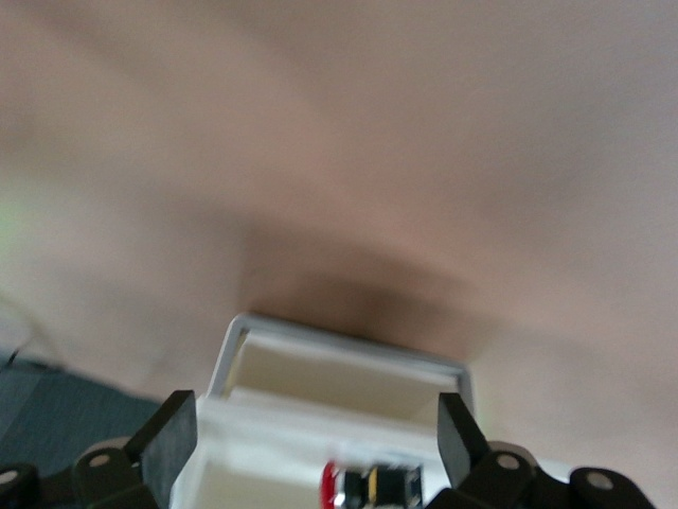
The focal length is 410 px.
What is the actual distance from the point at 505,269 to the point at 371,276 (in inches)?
4.58

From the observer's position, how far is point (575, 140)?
247 mm

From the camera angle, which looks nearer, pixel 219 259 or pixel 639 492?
pixel 639 492

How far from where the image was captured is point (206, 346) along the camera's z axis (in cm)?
54.1

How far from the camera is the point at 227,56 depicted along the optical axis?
23.8 cm

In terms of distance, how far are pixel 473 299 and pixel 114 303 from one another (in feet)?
1.341

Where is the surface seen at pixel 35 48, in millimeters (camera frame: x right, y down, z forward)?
(-189, -130, 251)

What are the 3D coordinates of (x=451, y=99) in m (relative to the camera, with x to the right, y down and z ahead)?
(0.064, -0.093, 0.239)

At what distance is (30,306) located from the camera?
52.8 centimetres

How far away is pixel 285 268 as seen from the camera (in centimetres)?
38.8

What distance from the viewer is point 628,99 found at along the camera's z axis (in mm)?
225

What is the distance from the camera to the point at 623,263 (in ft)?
1.053

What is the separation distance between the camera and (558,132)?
24.5cm

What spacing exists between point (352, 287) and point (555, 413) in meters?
0.370

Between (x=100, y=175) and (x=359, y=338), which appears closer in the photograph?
(x=100, y=175)

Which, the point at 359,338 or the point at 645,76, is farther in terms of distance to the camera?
the point at 359,338

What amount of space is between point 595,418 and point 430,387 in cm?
25.3
